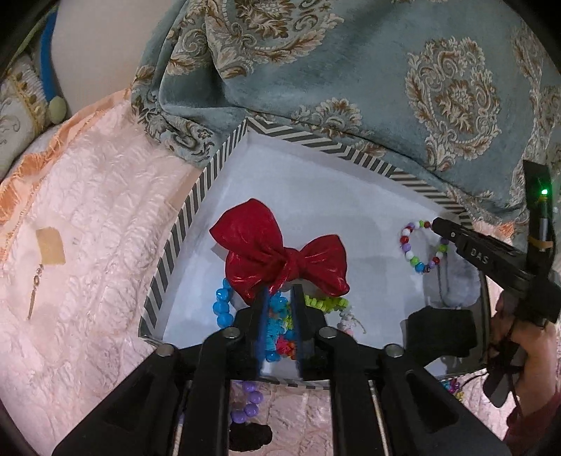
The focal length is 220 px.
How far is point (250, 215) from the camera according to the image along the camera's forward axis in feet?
0.516

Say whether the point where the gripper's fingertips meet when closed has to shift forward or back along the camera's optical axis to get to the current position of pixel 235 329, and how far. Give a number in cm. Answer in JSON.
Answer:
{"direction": "back", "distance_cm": 5.3}

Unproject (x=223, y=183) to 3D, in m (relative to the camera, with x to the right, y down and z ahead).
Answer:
(-0.052, -0.048, 0.190)

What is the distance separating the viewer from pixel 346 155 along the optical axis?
0.226 meters

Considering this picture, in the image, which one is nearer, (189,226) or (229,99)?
(189,226)

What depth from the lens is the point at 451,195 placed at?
26.1cm

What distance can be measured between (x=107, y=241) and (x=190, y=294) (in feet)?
0.321

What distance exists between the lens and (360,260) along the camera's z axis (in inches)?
7.27

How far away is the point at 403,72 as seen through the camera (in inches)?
7.38

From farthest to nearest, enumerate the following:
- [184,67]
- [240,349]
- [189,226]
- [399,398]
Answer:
[184,67], [189,226], [240,349], [399,398]

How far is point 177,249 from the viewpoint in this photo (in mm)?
134

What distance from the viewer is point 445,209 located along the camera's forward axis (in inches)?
9.59

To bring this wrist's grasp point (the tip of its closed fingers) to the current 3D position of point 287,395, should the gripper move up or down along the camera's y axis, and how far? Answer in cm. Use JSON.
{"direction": "down", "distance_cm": 7.3}

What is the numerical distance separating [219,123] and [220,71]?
69 millimetres

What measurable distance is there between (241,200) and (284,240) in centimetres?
5.3

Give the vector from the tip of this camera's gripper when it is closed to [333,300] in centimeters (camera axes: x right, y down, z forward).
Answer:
(4.0, 1.5, 2.6)

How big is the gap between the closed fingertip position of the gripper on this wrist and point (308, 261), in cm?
3.6

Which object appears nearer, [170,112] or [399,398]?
[399,398]

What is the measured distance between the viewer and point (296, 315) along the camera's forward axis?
9.2cm

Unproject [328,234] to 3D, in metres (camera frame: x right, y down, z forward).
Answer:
(0.043, -0.001, 0.191)

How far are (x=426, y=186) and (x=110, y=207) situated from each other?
0.364 meters

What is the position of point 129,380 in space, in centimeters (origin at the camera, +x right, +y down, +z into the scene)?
(-4.9, 4.7, 4.5)

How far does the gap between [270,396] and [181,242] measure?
0.122m

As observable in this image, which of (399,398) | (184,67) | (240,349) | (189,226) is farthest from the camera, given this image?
(184,67)

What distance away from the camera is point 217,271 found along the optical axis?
15.3 cm

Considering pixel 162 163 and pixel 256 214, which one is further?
pixel 162 163

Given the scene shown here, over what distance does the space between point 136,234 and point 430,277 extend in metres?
0.289
